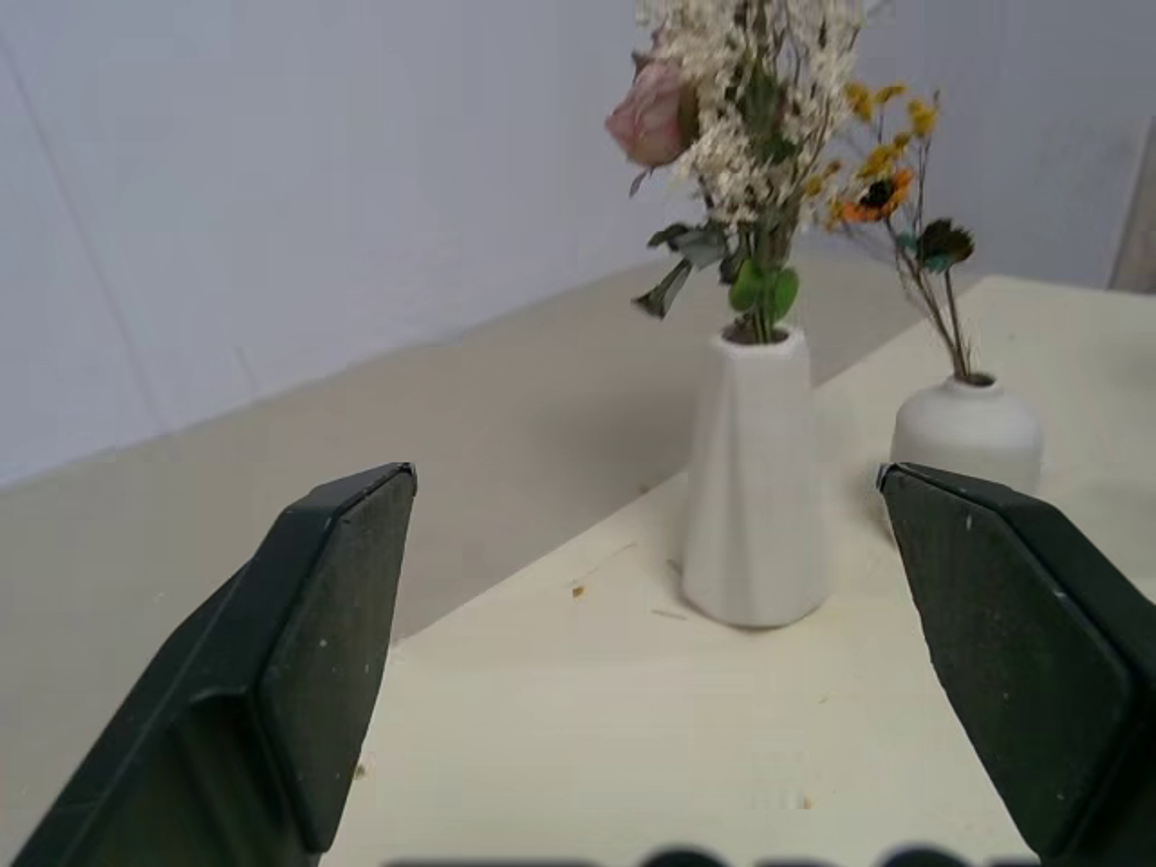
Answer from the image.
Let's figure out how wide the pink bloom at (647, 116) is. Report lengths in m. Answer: 0.036 meters
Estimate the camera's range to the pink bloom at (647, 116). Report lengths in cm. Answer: 30.1 centimeters
